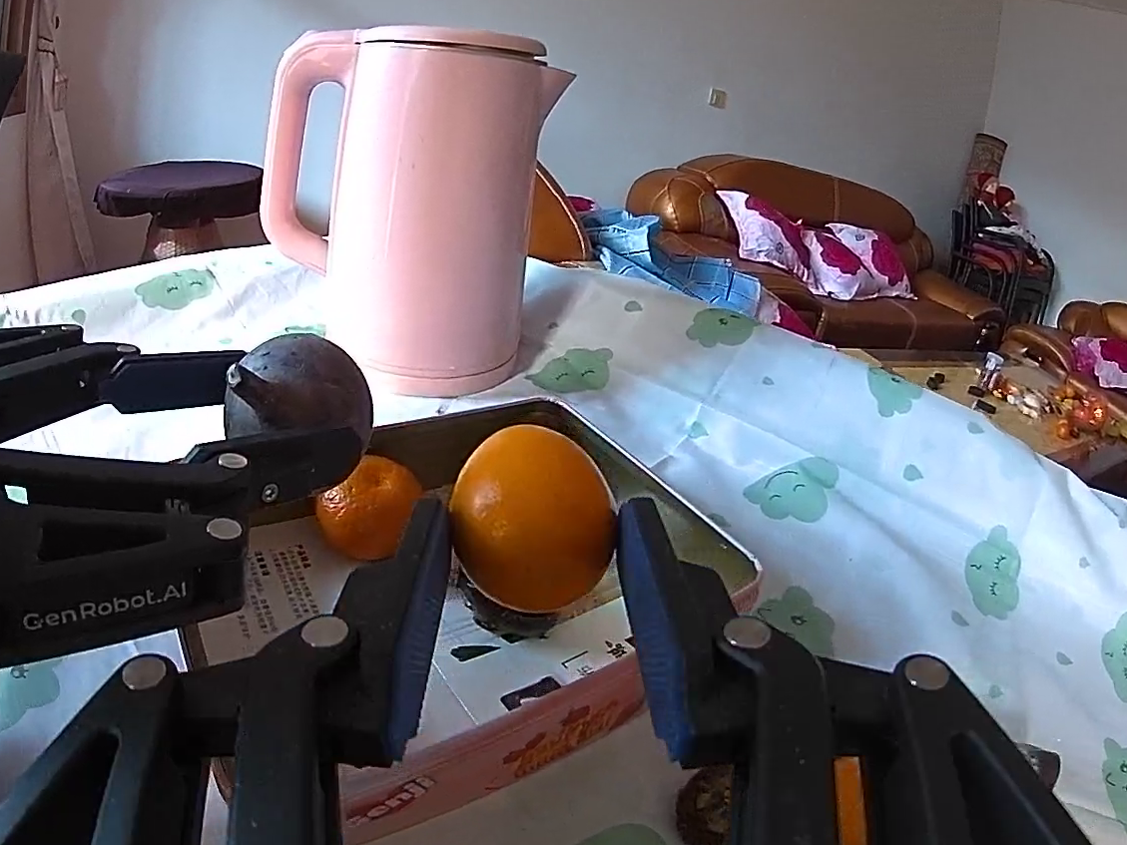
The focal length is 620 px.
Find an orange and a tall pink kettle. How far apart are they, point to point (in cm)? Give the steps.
Orange: at (530, 500), depth: about 11.6 cm
Tall pink kettle: at (424, 248), depth: about 35.9 cm
Difference across the image: about 11.2 cm
Depth difference = 35.9 - 11.6 = 24.3 cm
Distance = sqrt(difference across the image^2 + depth difference^2) = sqrt(11.2^2 + 24.3^2) = 26.8 cm
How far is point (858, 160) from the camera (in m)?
3.108
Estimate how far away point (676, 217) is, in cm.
246.6
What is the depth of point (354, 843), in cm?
13.2
